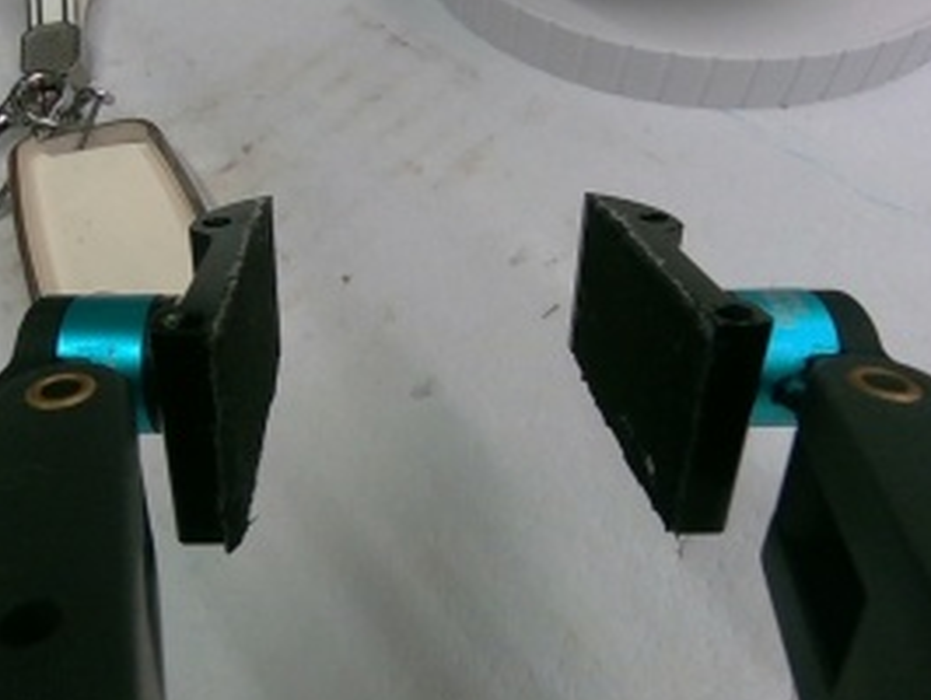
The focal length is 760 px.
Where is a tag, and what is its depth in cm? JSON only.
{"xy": [106, 201], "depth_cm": 18.4}
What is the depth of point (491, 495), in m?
0.140
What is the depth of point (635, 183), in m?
0.178
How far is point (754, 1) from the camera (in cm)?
19.2
